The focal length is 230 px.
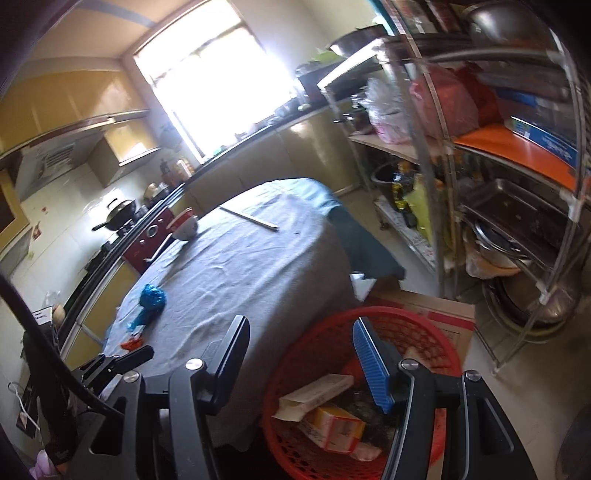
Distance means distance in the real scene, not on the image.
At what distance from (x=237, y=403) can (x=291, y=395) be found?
71mm

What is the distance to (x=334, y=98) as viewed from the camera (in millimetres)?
850

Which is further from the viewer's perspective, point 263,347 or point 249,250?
point 249,250

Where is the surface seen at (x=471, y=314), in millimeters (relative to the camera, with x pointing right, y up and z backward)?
(315, -98, -319)

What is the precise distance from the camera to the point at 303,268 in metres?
0.320

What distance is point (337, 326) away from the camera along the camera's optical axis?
0.299 m

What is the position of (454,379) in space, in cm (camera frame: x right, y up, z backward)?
(6.2, -4.7, -6.5)

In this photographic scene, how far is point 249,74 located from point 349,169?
1.379m

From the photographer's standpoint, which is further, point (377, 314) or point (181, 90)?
point (181, 90)

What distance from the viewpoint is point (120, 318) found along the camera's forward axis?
59.2 centimetres

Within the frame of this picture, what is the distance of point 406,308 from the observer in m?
0.399

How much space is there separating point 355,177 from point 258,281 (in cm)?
153.7

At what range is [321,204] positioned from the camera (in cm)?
44.4

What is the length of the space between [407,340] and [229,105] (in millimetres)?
2342

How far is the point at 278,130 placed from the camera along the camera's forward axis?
1435 millimetres

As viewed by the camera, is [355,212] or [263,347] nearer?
[263,347]

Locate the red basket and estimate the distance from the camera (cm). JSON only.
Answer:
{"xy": [313, 343], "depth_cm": 29.6}

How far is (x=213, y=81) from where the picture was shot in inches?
62.11
